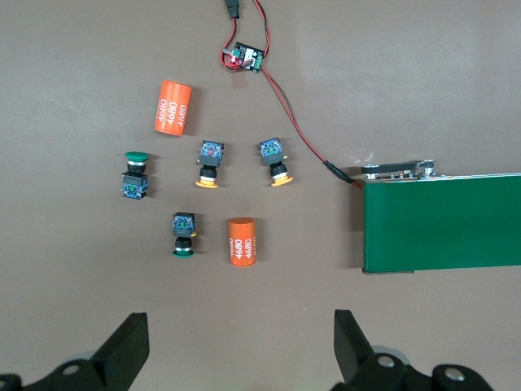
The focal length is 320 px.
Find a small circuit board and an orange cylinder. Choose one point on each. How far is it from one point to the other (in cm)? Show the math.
Small circuit board: pixel (245, 54), depth ≈ 50.8 cm
Orange cylinder: pixel (242, 252), depth ≈ 54.5 cm
Gap in the image plane ≈ 32.4 cm
Depth gap = 54.5 − 50.8 = 3.7 cm
Distance = √(gap in the image plane² + depth gap²) = √(32.4² + 3.7²) = 32.6 cm
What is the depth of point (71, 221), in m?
0.590
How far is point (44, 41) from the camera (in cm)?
52.4
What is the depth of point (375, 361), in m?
0.106
